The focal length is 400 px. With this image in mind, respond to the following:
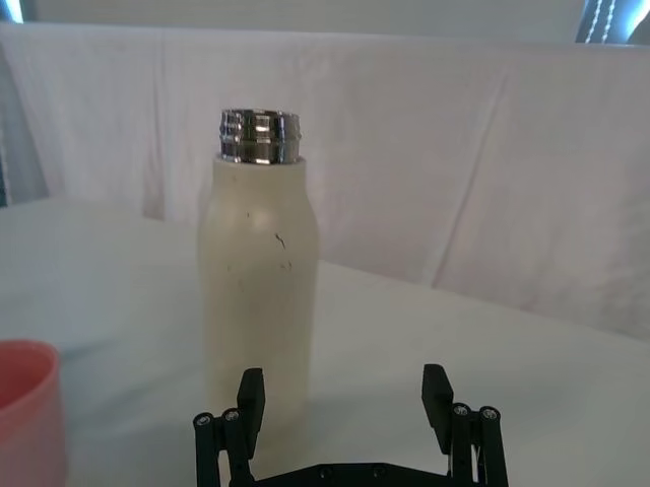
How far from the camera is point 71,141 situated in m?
0.795

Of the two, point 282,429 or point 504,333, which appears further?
point 504,333

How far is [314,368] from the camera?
36.7 cm

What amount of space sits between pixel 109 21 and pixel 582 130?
3.518 ft

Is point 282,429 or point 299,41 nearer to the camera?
point 282,429

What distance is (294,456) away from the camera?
27.3cm

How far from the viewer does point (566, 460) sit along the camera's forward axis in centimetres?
29.3

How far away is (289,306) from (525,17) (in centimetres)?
67.1

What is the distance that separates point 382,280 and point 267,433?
345 millimetres

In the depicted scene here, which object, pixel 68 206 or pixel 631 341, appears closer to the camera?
pixel 631 341

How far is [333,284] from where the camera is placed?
527 mm

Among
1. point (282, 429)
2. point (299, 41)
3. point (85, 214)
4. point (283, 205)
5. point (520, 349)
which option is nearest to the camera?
point (283, 205)

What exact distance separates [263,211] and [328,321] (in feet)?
0.894

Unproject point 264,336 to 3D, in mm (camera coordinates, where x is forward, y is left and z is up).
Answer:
(211, 34, -46)

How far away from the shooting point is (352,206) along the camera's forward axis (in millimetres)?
599

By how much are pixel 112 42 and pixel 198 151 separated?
0.242 meters

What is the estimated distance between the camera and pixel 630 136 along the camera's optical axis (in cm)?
44.5

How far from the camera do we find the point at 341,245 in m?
0.627

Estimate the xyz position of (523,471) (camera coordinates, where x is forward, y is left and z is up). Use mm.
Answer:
(280, -138, -157)

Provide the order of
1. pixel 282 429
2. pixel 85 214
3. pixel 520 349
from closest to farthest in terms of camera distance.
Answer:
pixel 282 429, pixel 520 349, pixel 85 214

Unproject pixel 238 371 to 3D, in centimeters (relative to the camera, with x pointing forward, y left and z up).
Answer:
(21.8, 5.0, -6.7)

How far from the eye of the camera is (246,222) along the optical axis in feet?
0.626

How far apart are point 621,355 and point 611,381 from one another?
60 millimetres
